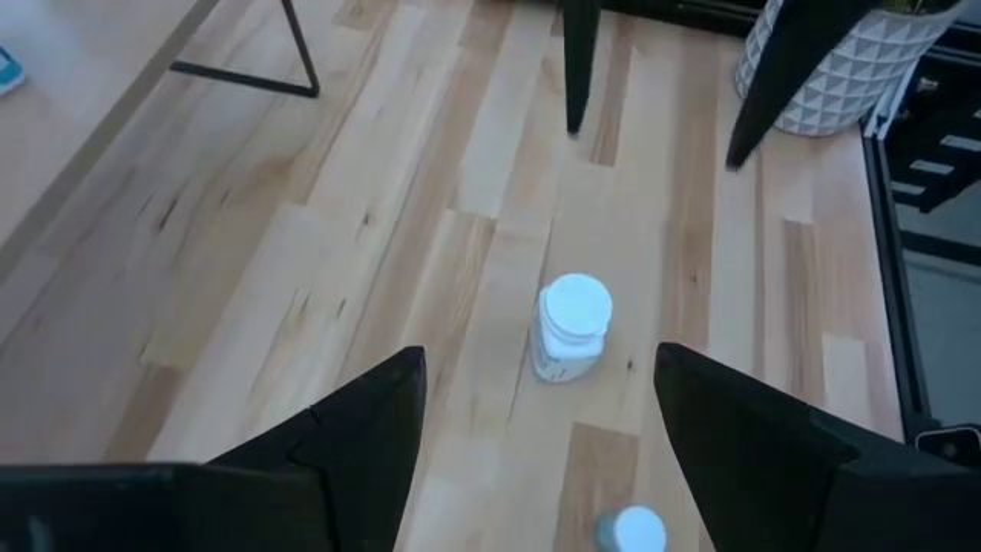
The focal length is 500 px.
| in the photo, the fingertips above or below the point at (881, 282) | below |
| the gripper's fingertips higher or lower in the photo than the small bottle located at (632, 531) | higher |
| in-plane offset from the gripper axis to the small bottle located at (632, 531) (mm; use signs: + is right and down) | [61, 155] |
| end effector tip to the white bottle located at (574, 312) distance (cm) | 18.2 |
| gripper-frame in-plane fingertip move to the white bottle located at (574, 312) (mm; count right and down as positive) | [35, 59] |
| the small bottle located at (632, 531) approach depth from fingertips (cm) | 10.1 |
